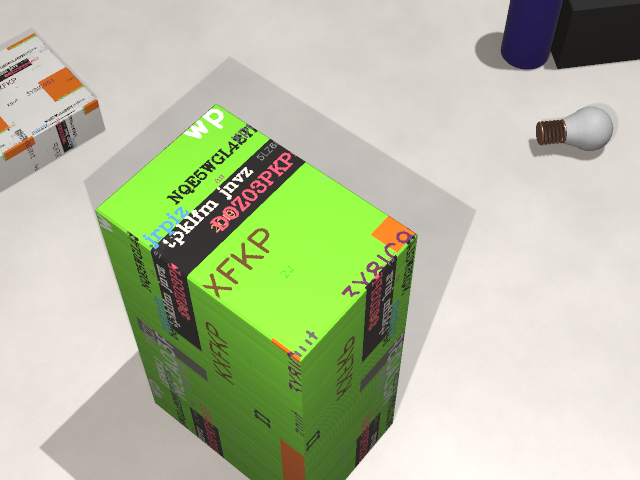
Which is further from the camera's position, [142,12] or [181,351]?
[142,12]

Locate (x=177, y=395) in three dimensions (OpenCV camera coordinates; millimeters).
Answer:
(-65, 71, 484)

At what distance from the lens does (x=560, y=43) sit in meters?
0.632

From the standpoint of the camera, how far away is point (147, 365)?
1.585 ft

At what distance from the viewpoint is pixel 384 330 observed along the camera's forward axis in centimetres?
41.2

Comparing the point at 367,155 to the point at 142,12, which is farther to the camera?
the point at 142,12

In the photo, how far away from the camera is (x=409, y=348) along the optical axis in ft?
1.769

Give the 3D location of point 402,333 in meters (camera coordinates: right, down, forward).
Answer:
(0.034, 0.039, 0.437)

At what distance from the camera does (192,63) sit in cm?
64.8

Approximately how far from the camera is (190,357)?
0.430 m

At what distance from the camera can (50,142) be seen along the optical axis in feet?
1.949

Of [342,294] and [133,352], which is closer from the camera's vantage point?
[342,294]

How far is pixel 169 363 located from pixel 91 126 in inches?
8.02

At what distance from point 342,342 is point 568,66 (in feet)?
1.098

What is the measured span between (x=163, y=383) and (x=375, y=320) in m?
0.135

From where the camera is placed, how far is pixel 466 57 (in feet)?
2.133

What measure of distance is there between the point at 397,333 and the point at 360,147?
0.667ft

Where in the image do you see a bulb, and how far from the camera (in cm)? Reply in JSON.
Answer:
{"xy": [578, 129], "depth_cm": 59.2}
